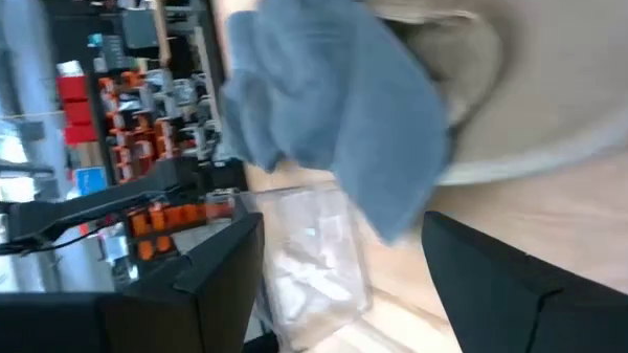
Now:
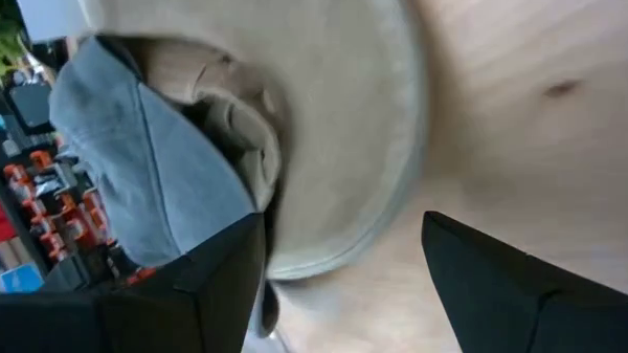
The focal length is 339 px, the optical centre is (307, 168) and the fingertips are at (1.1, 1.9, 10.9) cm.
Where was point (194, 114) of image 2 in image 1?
[401, 35]
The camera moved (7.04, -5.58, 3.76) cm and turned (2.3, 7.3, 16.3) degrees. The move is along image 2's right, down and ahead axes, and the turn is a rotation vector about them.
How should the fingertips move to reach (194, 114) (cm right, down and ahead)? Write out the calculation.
Match in image 1: (401, 35)
Lens distortion: small
Corrected for the turn = (401, 35) rotated by (-2.3, -7.3, -16.3) degrees = (318, 39)
Disparity in x = 318 - 194 = 124 px
Pixels from centre = 318 - 307 = 11 px
Depth = (focal length * move right - pixels from centre * move ahead) / disparity = (339 * 7.04 - 11 * 3.76) / 124 = (2386.56 - 41.36) / 124 = 2345.2 / 124 = 18.9 cm
Right of the camera = (x - centre x) * depth / focal length = (194 - 307) * 18.9 / 339 = -6.3 cm
Down from the camera = (y - centre y) * depth / focal length = (114 - 168) * 18.9 / 339 = -3.0 cm
Offset = (right, down, depth) - fingertips = (-6.3, -3.0, 18.9) - (1.1, 1.9, 10.9) = (-7.4, -4.9, 8.0) cm
Would the fingertips close on that exact spot? no
